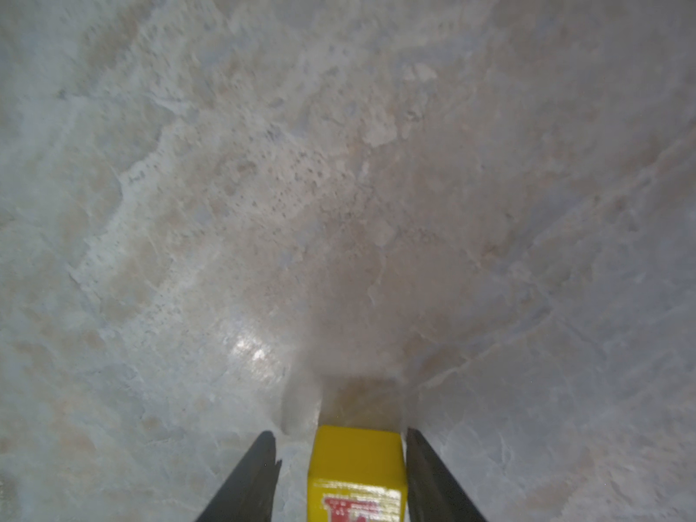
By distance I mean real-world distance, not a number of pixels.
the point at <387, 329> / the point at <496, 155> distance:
54 millimeters
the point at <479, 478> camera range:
97 millimeters
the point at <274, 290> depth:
89 millimeters
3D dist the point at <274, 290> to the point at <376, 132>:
52 millimeters
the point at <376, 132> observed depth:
79 millimeters
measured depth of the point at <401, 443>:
89 millimeters
